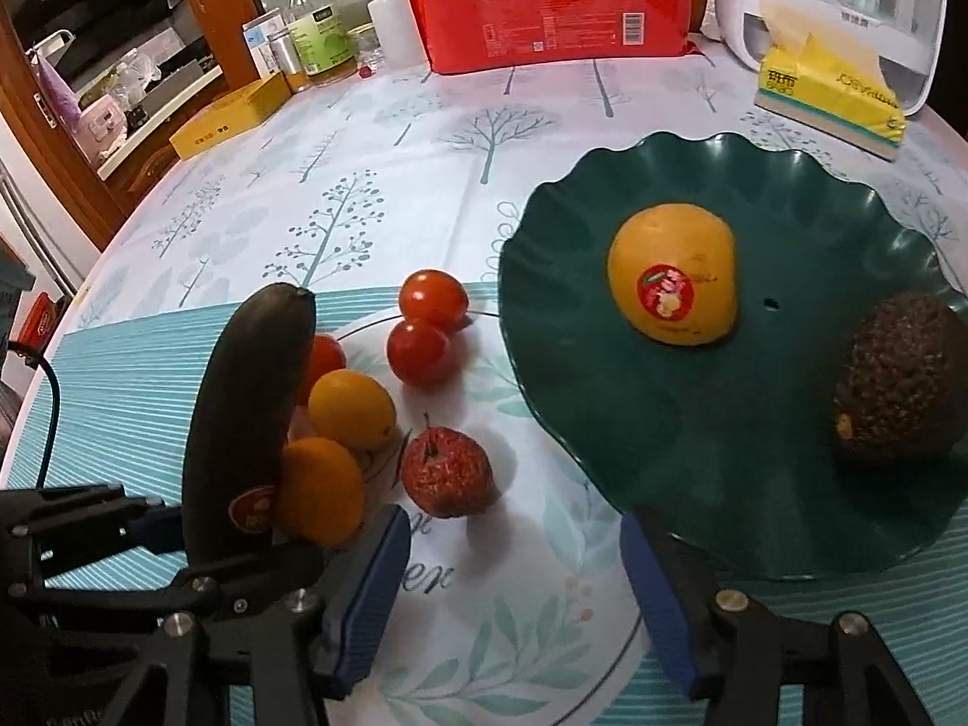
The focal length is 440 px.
Turn this picture through a half turn: is the dark green plate near (720, 433) then on the right or left of it?
Left.

Sweeping upward from the bottom border of the picture, would the small red fruit near (446, 475) be reached after the larger tomato near (434, 295)?
No.

To push the dark green plate near (720, 433) off the nearer of the photo's left and right edges, which side of it do I poke, left or right?
Left.

